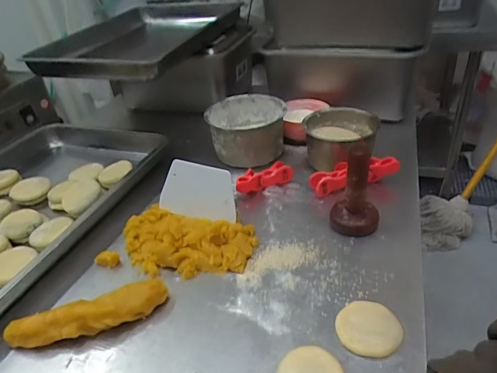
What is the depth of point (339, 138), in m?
0.68
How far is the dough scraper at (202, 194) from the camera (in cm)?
60.0
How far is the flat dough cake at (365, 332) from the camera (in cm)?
43.4
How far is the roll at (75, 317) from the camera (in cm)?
46.4
